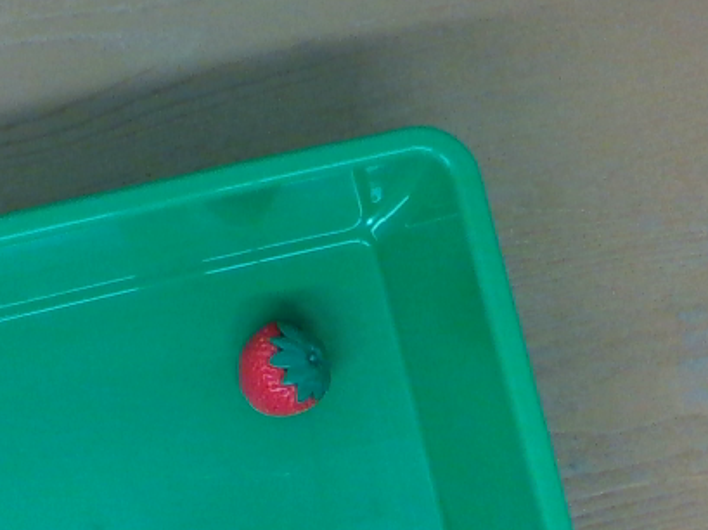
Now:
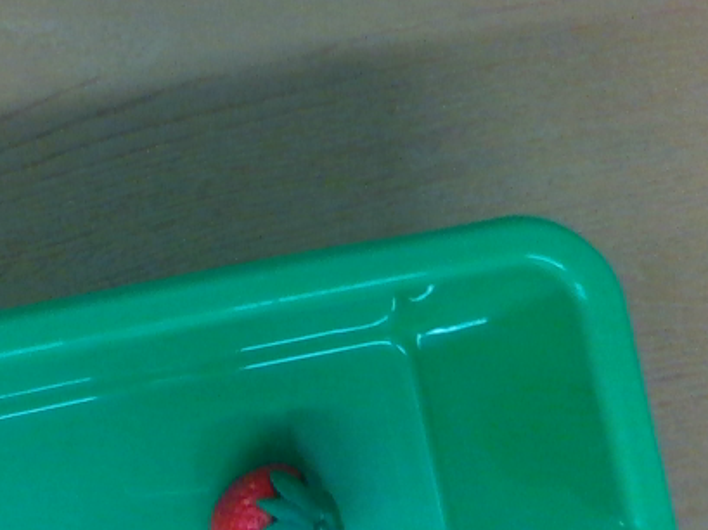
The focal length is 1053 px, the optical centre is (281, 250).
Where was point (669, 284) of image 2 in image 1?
[556, 196]
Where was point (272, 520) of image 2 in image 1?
[279, 350]
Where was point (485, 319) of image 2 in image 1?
[404, 202]
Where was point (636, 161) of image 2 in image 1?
[529, 111]
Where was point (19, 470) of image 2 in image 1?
[109, 334]
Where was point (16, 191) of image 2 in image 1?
[100, 147]
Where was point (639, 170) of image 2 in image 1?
[532, 117]
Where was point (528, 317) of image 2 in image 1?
[429, 194]
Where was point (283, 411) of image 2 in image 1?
[287, 291]
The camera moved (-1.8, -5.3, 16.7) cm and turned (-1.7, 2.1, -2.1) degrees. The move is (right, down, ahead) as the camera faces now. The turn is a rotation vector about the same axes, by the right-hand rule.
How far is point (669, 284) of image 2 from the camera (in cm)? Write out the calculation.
Match in image 1: (556, 196)
Lens distortion: small
Without the rotation = (556, 196) rotated by (1.7, -2.1, 2.1) degrees = (518, 175)
Disparity in x = 518 - 669 = -151 px
Pixels from centre = 518 - 281 = 237 px
Depth = (focal length × move right - pixels from centre × move ahead) / disparity = (1053 × (-1.8) - 237 × 16.7) / (-151) = (-1895.4 - 3957.9) / (-151) = -5853.3 / (-151) = 38.8 cm
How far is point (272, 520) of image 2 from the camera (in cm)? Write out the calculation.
Match in image 1: (279, 350)
Lens distortion: small
Without the rotation = (279, 350) rotated by (1.7, -2.1, 2.1) degrees = (237, 318)
Disparity in y = 318 - 520 = -202 px
Pixels from centre = 318 - 250 = 68 px
Depth = (focal length × move down - pixels from centre × move ahead) / disparity = (1053 × (-5.3) - 68 × 16.7) / (-202) = (-5580.9 - 1135.6) / (-202) = -6716.5 / (-202) = 33.2 cm
